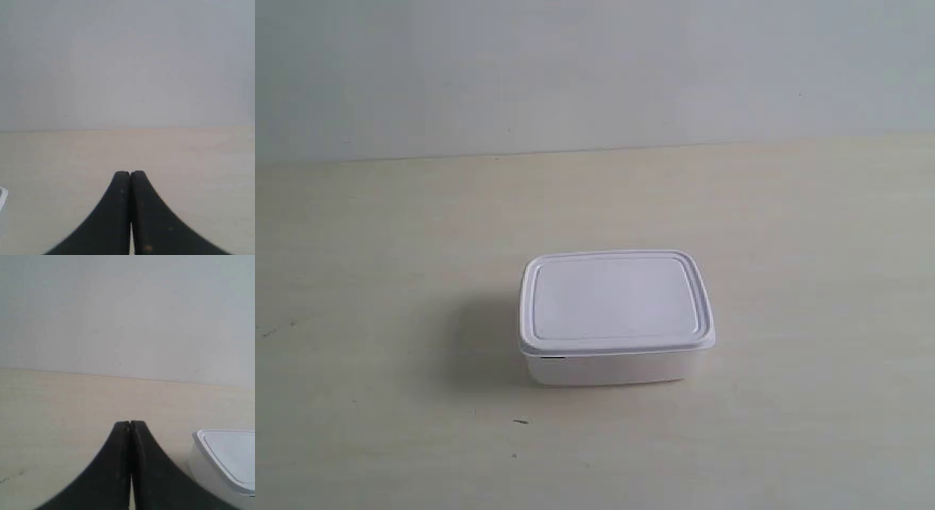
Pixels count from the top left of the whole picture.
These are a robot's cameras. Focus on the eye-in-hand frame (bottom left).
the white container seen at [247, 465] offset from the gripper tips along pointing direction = 21.4 cm
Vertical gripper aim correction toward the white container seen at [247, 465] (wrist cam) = down
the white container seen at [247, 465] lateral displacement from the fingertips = right by 17.6 cm
